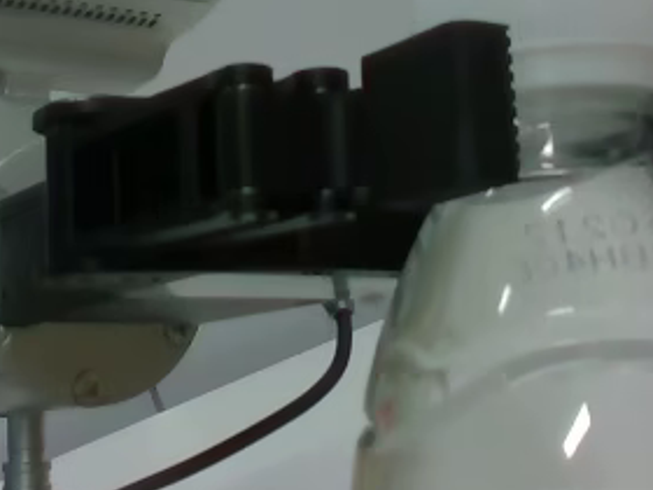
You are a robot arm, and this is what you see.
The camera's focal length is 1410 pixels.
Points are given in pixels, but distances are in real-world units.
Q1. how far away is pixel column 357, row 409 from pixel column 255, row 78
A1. 51.9 cm

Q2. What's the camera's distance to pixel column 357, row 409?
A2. 68.9 cm

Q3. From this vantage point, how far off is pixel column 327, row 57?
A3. 79.7 cm

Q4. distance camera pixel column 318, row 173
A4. 18.2 cm

